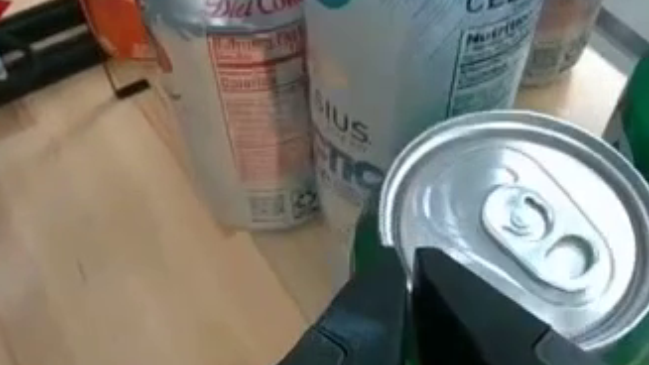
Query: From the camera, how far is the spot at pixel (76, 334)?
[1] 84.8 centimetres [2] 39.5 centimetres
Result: [2]
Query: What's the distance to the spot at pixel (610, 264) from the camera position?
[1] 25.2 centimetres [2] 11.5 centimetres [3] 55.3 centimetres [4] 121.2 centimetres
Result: [2]
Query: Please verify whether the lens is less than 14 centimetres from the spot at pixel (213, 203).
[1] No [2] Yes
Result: [1]
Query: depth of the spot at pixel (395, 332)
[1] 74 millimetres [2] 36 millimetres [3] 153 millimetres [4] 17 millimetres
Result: [1]
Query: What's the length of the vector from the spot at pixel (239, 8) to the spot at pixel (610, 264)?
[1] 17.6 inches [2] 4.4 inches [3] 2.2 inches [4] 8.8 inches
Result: [2]
